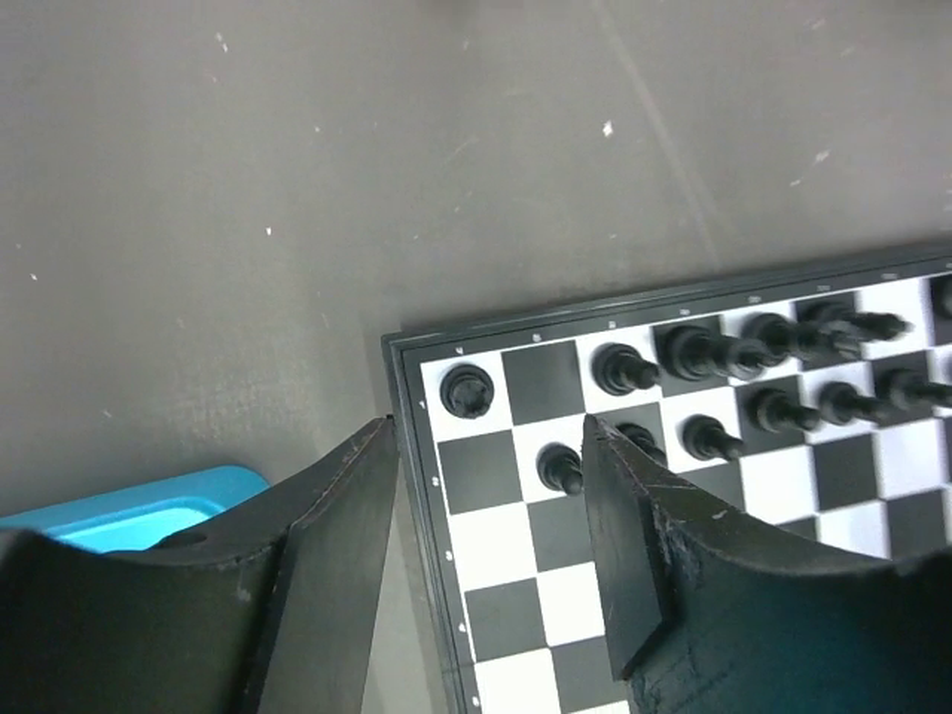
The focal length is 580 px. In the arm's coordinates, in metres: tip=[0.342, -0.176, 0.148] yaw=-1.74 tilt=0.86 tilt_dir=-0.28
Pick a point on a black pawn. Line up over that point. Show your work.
Black pawn: at (705, 439)
Going straight down, the gripper lands at: (458, 396)
Gap right in the image ≈ 0.111 m
Gap up in the image ≈ -0.021 m
Image right, in the arm's axes = (cos(yaw), sin(yaw)) = (cos(-1.74), sin(-1.74)) = (-0.168, -0.986)
Image up, in the arm's axes = (-sin(yaw), cos(yaw)) = (0.986, -0.168)
Move = gap right · image right + gap up · image up = 0.111 · (-0.168, -0.986) + (-0.021) · (0.986, -0.168) = (-0.039, -0.106) m
New position = tip + move = (0.342, -0.176) + (-0.039, -0.106) = (0.303, -0.282) m
Distance to move = √((-0.039)² + (-0.106)²) = 0.113 m
Lined up before moving (within 0.02 m)? 0.113 ≥ 0.02, so no
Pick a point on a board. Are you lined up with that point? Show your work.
Board: at (860, 487)
Going straight down, the gripper lands at: (458, 396)
Gap right in the image ≈ 0.200 m
Gap up in the image ≈ -0.049 m
Image right, in the arm's axes = (cos(yaw), sin(yaw)) = (cos(-1.74), sin(-1.74)) = (-0.168, -0.986)
Image up, in the arm's axes = (-sin(yaw), cos(yaw)) = (0.986, -0.168)
Move = gap right · image right + gap up · image up = 0.200 · (-0.168, -0.986) + (-0.049) · (0.986, -0.168) = (-0.082, -0.189) m
New position = tip + move = (0.342, -0.176) + (-0.082, -0.189) = (0.260, -0.365) m
Distance to move = √((-0.082)² + (-0.189)²) = 0.206 m
Lined up (within 0.02 m)? 0.206 ≥ 0.02, so no
